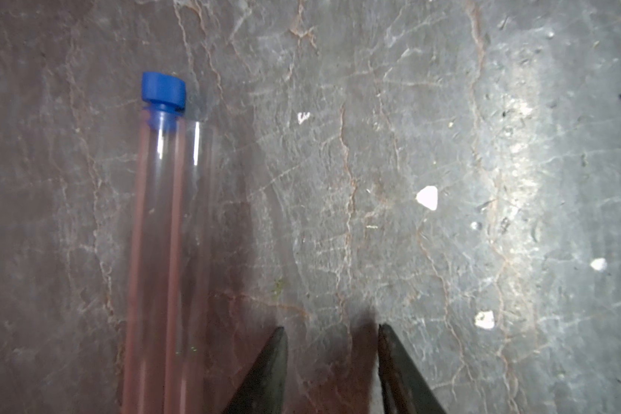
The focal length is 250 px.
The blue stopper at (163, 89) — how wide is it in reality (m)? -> About 0.011 meters.
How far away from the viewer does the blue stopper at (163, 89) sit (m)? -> About 0.098 meters.
